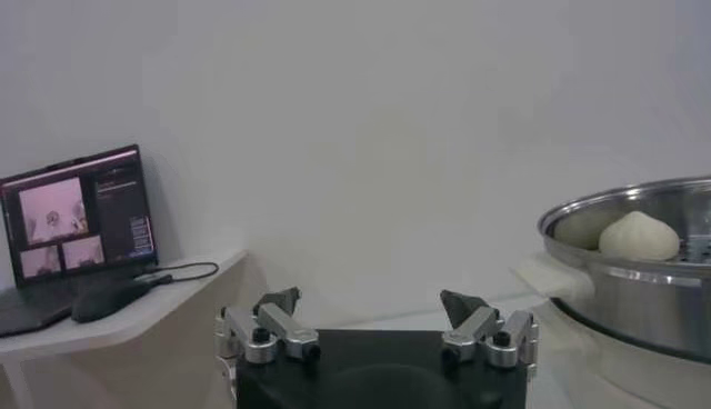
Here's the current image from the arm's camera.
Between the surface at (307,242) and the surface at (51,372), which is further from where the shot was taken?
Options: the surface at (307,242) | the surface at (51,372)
the surface at (51,372)
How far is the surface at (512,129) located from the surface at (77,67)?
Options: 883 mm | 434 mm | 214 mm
883 mm
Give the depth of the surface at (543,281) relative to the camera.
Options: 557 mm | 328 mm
328 mm
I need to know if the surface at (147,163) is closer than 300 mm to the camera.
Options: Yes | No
No
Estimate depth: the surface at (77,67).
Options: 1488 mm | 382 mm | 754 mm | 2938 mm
754 mm
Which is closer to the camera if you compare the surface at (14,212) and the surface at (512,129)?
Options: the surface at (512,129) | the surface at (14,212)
the surface at (512,129)
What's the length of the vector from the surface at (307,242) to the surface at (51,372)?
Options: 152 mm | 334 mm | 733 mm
733 mm
